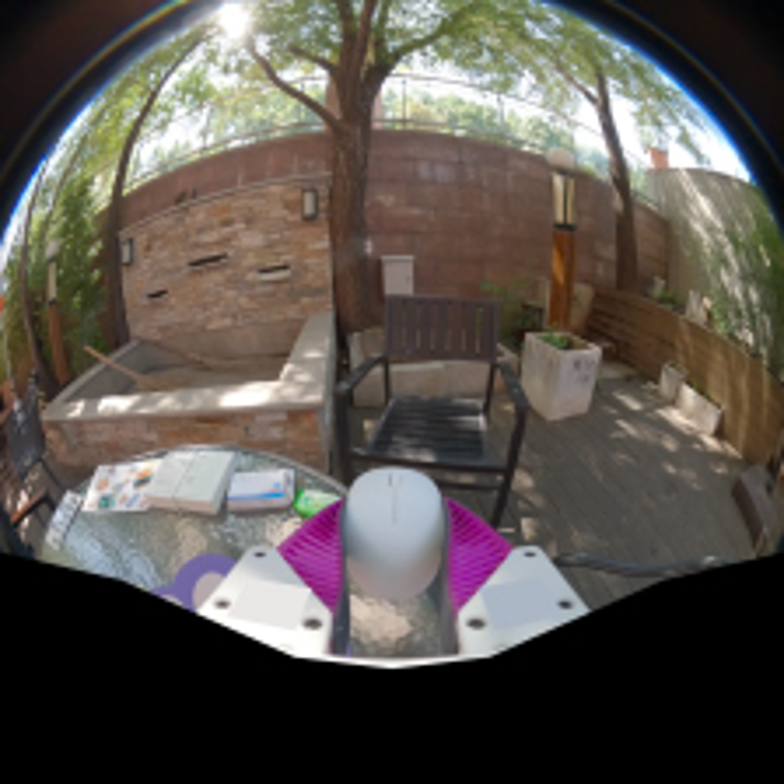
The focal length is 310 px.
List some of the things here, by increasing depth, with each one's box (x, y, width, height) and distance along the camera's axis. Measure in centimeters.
1. white book: [147, 452, 53, 59]; 37.3 cm
2. white book: [175, 452, 59, 62]; 39.8 cm
3. white book: [228, 469, 66, 42]; 41.5 cm
4. dark outdoor armchair: [336, 298, 192, 230]; 107.9 cm
5. white square planter: [522, 332, 80, 88]; 180.4 cm
6. wooden lamp post: [546, 147, 32, 182]; 198.7 cm
7. white electrical box: [382, 256, 31, 38]; 287.7 cm

